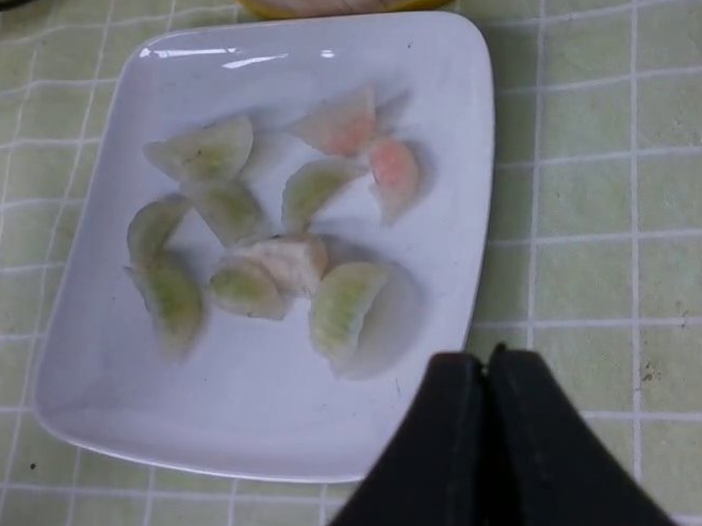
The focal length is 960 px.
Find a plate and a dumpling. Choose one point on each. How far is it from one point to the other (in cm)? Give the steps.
Plate: at (244, 413), depth: about 46.8 cm
Dumpling: at (353, 282), depth: about 44.8 cm
Difference in the image plane: about 8.5 cm
Depth difference = 46.8 - 44.8 = 2.0 cm
Distance = sqrt(difference in the image plane^2 + depth difference^2) = sqrt(8.5^2 + 2.0^2) = 8.7 cm
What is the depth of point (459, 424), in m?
0.095
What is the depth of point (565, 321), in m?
0.430
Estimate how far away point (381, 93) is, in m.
0.504
